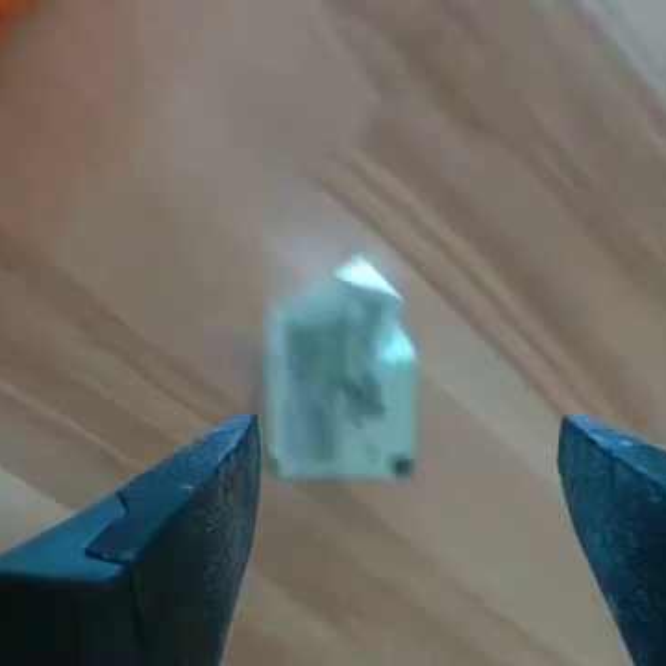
Please find the distance between the crumpled packet located at (343, 378) and the gripper's fingertips. (Unit: inches) Tell me briefly.
=> 1.5 in in a straight line.
